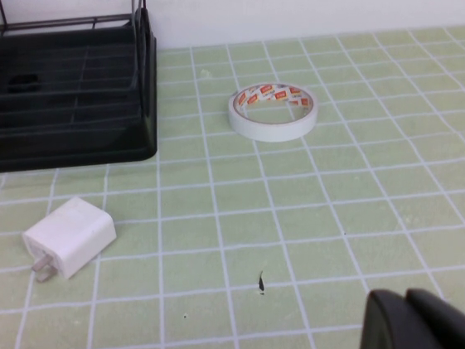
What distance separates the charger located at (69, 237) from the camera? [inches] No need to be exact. 15
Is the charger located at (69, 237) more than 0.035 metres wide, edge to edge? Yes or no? Yes
